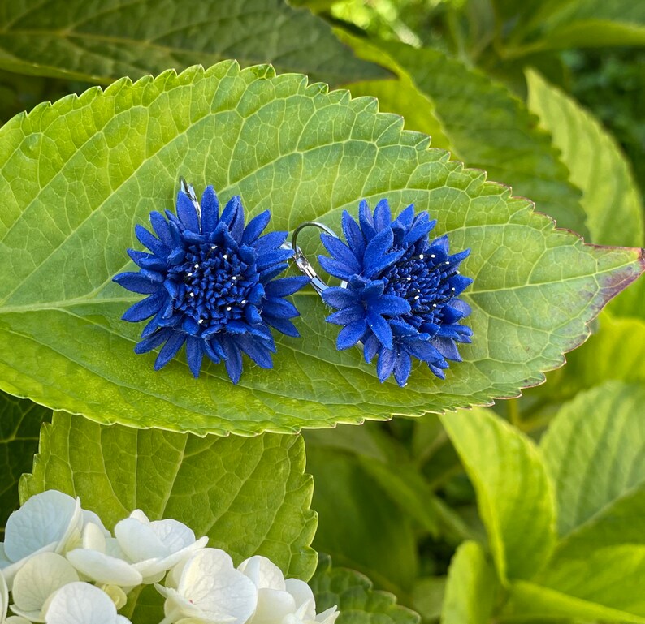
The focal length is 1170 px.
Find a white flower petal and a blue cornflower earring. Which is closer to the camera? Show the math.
White flower petal: pixel (104, 568), depth ≈ 16.5 cm
Blue cornflower earring: pixel (210, 285), depth ≈ 19.5 cm
Comparison: 16.5 < 19.5
Closer: white flower petal
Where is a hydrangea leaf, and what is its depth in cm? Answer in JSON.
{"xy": [186, 484], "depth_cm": 20.1}
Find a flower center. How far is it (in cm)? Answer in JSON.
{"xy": [213, 285], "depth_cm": 19.5}
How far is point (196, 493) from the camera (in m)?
0.200
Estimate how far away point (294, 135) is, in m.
0.205
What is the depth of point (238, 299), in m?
0.195
